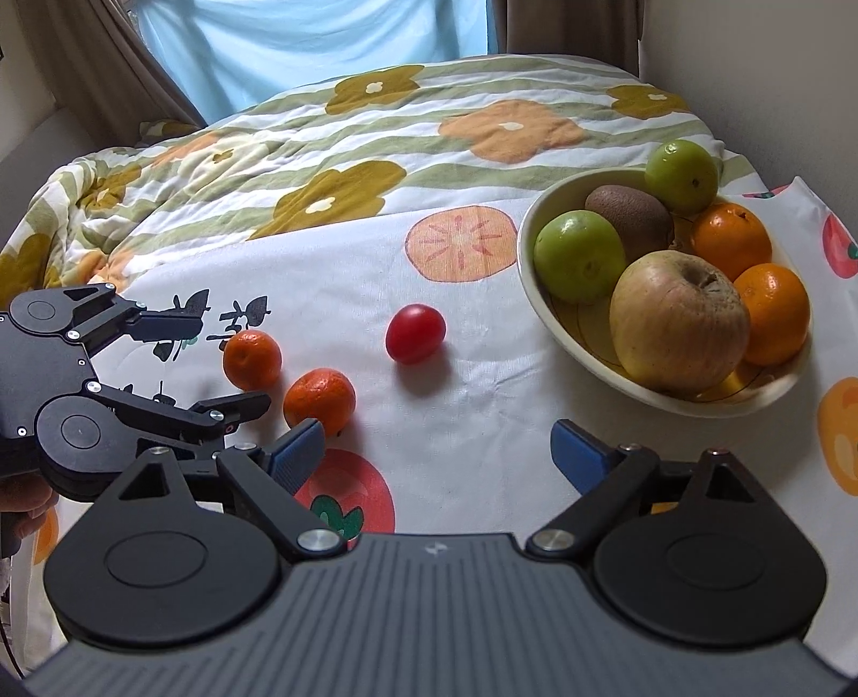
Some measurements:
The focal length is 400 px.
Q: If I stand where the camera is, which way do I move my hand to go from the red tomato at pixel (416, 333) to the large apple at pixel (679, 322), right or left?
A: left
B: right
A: B: right
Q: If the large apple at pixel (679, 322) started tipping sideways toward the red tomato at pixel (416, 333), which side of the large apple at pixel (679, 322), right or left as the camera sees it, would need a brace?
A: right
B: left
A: B: left
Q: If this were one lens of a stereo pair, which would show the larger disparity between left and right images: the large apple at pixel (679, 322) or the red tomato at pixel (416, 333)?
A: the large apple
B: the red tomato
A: A: the large apple
